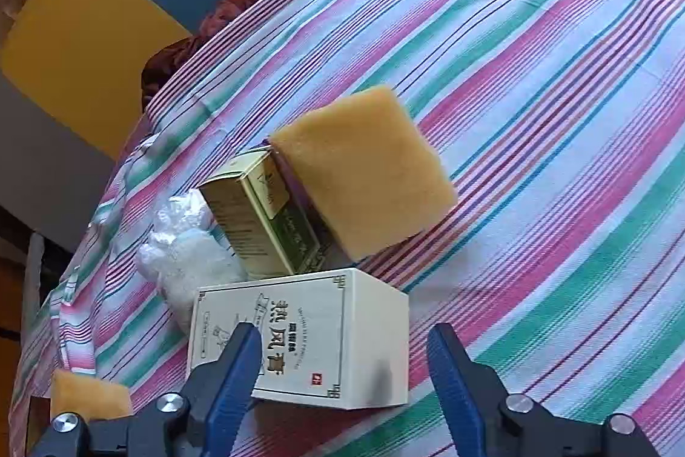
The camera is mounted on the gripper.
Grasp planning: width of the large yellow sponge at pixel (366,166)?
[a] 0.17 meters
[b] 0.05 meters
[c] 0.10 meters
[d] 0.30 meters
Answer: [b] 0.05 meters
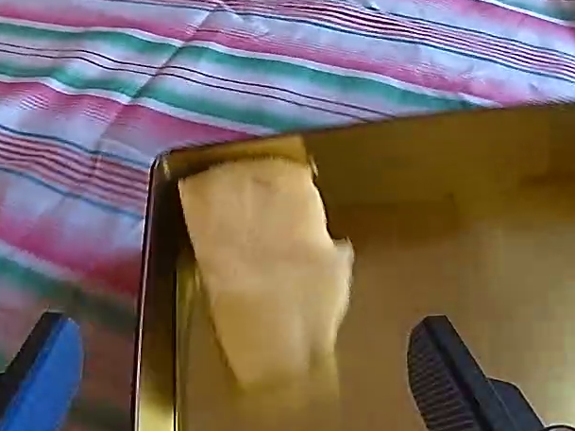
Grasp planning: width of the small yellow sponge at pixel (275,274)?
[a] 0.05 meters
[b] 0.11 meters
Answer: [a] 0.05 meters
